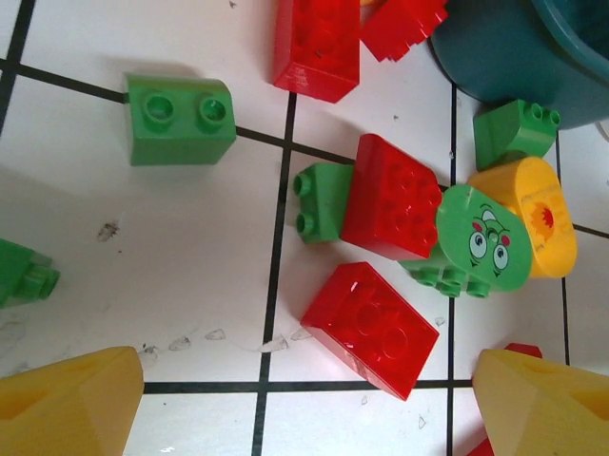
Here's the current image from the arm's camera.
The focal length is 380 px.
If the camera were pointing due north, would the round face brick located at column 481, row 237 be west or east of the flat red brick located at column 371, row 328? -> East
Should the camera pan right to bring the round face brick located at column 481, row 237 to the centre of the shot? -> Yes
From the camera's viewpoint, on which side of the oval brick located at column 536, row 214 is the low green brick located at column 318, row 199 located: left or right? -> Left
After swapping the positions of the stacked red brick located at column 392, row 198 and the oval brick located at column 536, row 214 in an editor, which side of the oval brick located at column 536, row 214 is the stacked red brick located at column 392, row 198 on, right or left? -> Right
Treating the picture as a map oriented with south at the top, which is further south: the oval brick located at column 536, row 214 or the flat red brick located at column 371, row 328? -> The oval brick
